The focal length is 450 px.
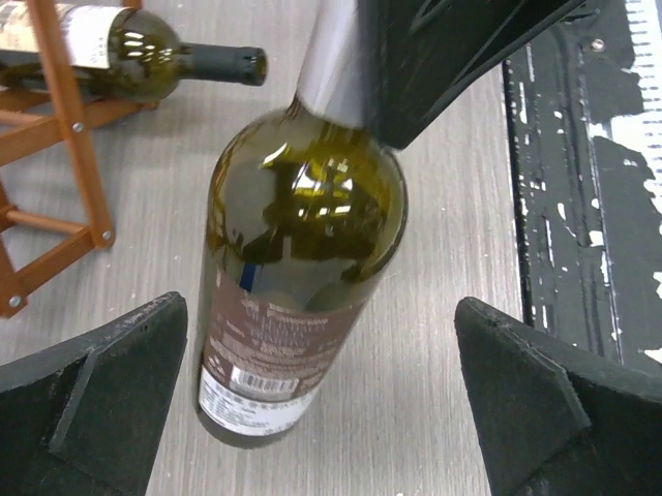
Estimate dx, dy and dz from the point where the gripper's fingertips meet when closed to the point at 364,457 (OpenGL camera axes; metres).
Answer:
(0.030, -0.147, -0.202)

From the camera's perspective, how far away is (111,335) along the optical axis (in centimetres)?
10.5

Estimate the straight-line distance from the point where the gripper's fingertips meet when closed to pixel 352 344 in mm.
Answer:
235

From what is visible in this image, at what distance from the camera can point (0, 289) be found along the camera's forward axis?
0.322 metres

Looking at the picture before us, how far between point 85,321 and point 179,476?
169 mm

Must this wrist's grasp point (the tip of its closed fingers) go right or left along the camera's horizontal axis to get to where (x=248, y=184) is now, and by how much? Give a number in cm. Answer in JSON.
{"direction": "left", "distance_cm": 2.2}

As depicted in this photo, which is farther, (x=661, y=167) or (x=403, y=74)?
(x=661, y=167)

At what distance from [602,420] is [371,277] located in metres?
0.088

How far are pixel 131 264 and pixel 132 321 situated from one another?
340 mm

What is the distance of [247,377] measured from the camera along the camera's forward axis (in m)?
0.198

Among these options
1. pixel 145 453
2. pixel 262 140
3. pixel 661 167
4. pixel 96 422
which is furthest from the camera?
pixel 661 167

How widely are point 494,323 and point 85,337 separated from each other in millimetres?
100

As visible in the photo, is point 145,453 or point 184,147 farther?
point 184,147

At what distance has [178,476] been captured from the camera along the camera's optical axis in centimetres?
37.0

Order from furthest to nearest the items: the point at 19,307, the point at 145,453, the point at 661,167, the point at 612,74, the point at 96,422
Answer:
the point at 612,74, the point at 661,167, the point at 19,307, the point at 145,453, the point at 96,422

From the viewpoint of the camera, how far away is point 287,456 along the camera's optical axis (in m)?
0.360

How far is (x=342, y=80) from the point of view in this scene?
117 millimetres

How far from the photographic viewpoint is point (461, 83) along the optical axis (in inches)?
4.50

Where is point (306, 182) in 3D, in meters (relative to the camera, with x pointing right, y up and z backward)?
(-0.007, 0.020, -0.136)

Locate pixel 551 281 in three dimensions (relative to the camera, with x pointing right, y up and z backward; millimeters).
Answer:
(177, -27, -360)

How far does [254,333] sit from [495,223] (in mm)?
274

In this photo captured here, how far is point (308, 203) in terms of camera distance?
13.6cm

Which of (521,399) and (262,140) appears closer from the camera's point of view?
(521,399)

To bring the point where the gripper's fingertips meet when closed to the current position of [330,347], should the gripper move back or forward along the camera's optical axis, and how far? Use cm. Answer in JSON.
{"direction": "forward", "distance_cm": 3.0}

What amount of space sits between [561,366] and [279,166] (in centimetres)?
9.3

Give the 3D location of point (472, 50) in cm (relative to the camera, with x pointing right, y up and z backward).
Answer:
(3.4, 4.8, -10.7)

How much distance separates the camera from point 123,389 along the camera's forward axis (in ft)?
0.339
